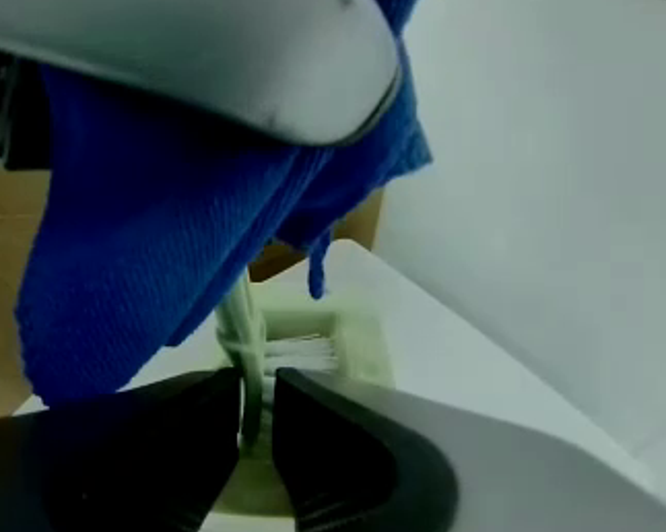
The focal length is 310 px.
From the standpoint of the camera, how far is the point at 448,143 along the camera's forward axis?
269 millimetres

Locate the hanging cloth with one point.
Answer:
(174, 192)

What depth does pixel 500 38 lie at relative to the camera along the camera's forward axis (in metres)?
0.194

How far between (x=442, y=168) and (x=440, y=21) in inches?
5.05

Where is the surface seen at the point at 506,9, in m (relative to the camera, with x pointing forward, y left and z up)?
(0.179, -0.139, 0.177)

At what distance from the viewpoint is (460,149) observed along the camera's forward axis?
10.34 inches

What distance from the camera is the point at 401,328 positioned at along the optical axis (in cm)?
27.3

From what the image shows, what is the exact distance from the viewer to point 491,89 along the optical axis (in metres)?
0.219

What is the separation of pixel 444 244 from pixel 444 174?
6.9 cm

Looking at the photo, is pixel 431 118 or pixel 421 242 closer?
pixel 431 118

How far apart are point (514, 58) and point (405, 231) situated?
0.642ft

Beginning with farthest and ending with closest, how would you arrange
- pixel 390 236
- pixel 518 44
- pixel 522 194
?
1. pixel 390 236
2. pixel 522 194
3. pixel 518 44

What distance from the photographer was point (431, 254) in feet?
1.081

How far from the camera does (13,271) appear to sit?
0.216 m

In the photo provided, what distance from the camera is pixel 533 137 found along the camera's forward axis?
0.214 metres

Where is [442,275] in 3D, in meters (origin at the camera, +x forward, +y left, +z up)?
(0.328, -0.113, -0.011)

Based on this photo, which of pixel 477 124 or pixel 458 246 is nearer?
pixel 477 124

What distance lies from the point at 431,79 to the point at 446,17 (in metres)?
0.055
